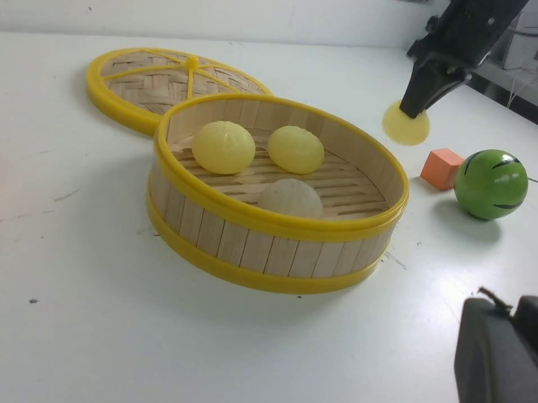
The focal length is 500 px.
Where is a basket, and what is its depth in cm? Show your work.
Location: (276, 252)
Opposite edges: (154, 161), (393, 229)
Apparent size = sqrt((393 - 154)^2 + (229 - 161)^2) = 248 px
Physical size: about 19.4 cm
Distance from the camera = focal length * physical size / apparent size = 500 * 19.4 / 248 = 39.1 cm
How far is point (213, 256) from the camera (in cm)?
37.6
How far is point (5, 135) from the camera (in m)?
0.453
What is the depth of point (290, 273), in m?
0.377
